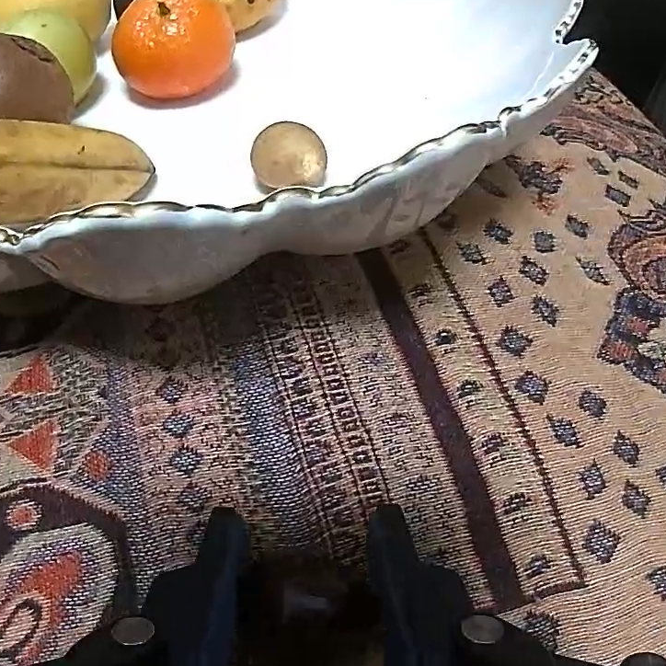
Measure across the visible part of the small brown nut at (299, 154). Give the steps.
Actual size ≈ 2.3 cm
Edge pixels: (250, 159), (327, 152)
Apparent size = √((327 − 250)² + (159 − 152)²) = 77 px
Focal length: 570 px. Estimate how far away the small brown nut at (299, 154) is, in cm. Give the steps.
Distance from the camera = focal length × actual size / apparent size = 570 × 2.3 / 77 = 17.0 cm
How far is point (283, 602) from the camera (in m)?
0.11
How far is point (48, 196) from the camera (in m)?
0.14
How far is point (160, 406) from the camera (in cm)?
14.5
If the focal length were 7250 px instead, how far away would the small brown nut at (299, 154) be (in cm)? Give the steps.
Distance from the camera = focal length × actual size / apparent size = 7250 × 2.3 / 77 = 216.6 cm
